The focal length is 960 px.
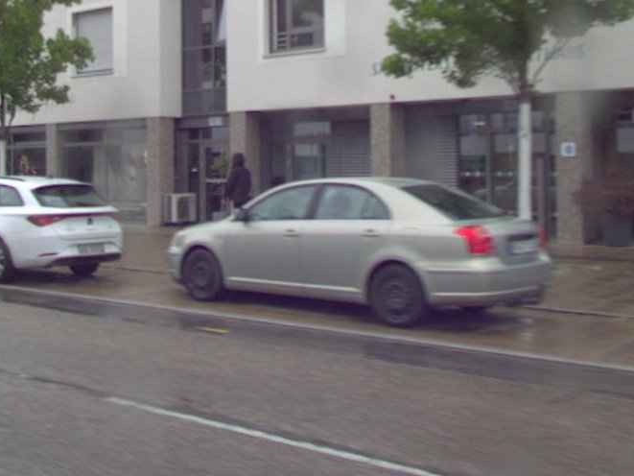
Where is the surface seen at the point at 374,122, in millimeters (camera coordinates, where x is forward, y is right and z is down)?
(21030, 1241, -2451)

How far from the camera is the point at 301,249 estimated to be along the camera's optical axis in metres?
10.3

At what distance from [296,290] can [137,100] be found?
1609 cm

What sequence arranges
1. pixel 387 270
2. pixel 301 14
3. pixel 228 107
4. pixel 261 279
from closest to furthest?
1. pixel 387 270
2. pixel 261 279
3. pixel 228 107
4. pixel 301 14

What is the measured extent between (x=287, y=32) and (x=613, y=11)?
955 cm

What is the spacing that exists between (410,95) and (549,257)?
35.8 feet

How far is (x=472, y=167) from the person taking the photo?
20.8 meters

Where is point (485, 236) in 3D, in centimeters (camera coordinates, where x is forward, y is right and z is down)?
(929, 158, -3)

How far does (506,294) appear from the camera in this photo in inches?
368

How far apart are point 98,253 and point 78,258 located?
43 centimetres

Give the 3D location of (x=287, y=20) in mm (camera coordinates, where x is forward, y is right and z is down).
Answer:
(22513, -711, -5031)

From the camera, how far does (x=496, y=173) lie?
20.7m

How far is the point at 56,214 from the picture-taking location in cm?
1238

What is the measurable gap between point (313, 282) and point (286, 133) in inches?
541

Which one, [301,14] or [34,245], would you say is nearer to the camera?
[34,245]

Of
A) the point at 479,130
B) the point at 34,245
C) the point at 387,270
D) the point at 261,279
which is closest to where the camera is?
the point at 387,270

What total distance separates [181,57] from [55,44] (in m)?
4.37

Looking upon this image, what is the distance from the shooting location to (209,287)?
11.3m

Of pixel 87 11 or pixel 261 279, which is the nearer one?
pixel 261 279

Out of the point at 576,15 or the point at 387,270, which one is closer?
the point at 387,270

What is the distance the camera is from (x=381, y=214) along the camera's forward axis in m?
11.0

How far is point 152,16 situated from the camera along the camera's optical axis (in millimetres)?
24758

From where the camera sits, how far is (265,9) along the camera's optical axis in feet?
74.8
